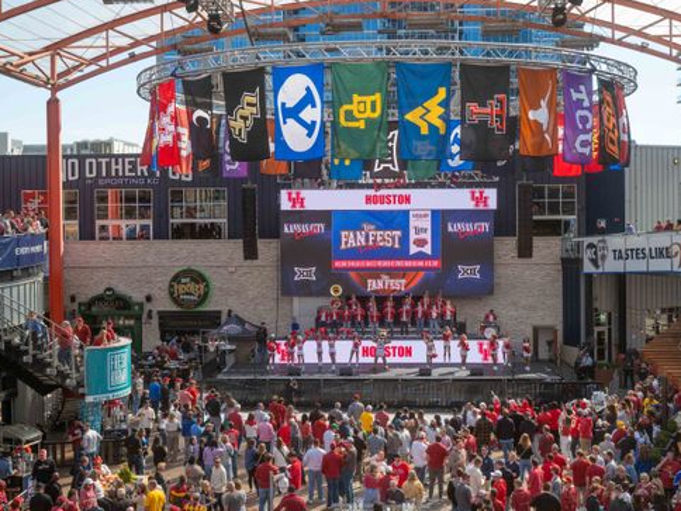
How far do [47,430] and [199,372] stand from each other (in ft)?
21.8

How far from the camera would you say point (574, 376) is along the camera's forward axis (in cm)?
3122

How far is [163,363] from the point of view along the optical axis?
3168 cm

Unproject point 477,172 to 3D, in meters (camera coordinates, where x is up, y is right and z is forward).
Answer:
(2.93, 4.84, 34.40)

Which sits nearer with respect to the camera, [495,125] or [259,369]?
[495,125]

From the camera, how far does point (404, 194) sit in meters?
33.8

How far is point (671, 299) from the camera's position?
35444 mm

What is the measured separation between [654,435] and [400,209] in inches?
620

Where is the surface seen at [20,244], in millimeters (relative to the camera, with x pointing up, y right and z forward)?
(275, -7685, 23830)

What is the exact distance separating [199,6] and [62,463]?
36.6 feet

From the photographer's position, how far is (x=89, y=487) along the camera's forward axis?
589 inches

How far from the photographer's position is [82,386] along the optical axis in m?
21.5

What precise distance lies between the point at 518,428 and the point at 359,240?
50.9 feet

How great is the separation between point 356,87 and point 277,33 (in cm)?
844

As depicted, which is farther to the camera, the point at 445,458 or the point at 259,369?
the point at 259,369

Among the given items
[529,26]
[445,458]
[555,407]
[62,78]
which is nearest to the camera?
[445,458]

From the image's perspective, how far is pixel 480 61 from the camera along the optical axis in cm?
2553

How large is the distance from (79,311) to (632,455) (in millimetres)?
24910

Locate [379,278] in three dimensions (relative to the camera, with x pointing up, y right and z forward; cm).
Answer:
(-79, 136, 3431)

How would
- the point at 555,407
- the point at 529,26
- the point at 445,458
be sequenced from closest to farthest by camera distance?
the point at 445,458, the point at 555,407, the point at 529,26

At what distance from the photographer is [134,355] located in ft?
115

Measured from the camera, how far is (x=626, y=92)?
30.7 m

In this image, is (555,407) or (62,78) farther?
(62,78)
